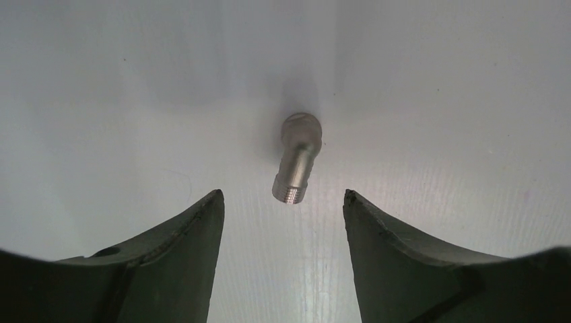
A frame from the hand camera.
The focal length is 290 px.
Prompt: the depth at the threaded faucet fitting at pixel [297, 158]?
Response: roughly 0.165 m

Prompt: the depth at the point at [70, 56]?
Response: roughly 0.175 m

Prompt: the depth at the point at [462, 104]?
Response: roughly 0.173 m

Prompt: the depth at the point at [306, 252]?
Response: roughly 0.225 m

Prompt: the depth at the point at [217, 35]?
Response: roughly 0.165 m

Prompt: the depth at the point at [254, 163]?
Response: roughly 0.197 m

